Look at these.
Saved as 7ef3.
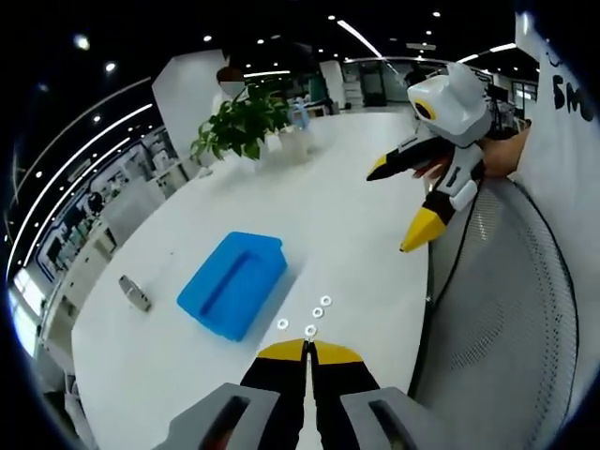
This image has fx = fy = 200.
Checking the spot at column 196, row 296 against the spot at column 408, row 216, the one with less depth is the spot at column 196, row 296.
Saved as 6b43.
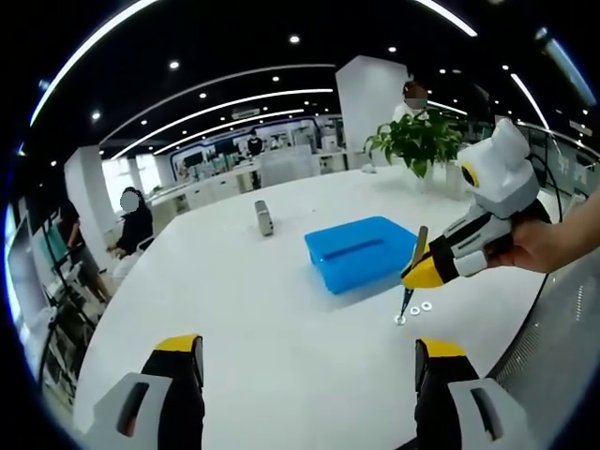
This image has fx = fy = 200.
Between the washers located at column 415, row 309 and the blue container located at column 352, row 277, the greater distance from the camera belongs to the blue container.
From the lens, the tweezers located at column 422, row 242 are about 18.6 centimeters away.
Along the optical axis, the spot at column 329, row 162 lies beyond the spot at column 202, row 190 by 149.3 centimeters.
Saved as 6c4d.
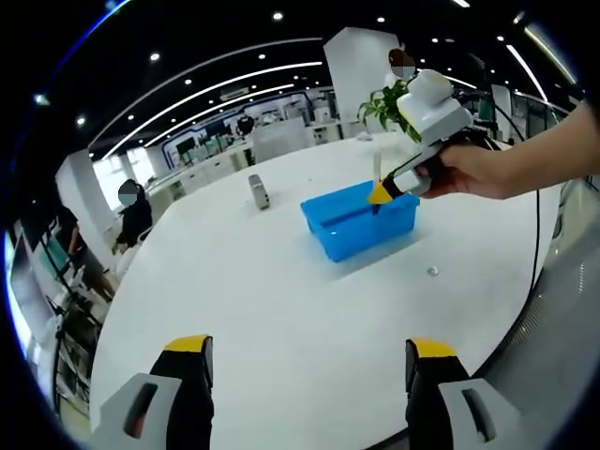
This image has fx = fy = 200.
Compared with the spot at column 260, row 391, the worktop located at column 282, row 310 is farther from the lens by 8.1 centimeters.
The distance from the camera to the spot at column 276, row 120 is 431.6 centimeters.
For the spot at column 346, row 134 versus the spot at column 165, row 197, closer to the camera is the spot at column 165, row 197.
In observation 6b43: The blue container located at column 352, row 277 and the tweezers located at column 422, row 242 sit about 12.5 centimeters from each other.
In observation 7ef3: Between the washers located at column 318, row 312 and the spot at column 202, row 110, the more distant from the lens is the spot at column 202, row 110.
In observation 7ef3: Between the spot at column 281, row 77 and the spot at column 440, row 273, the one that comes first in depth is the spot at column 440, row 273.
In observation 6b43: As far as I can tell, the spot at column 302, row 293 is 30.8 centimeters from the camera.
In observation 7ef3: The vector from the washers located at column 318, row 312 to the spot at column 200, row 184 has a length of 87.8 centimeters.
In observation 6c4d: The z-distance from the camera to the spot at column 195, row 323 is 24.4 centimeters.
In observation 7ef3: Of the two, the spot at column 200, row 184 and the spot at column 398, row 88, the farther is the spot at column 398, row 88.
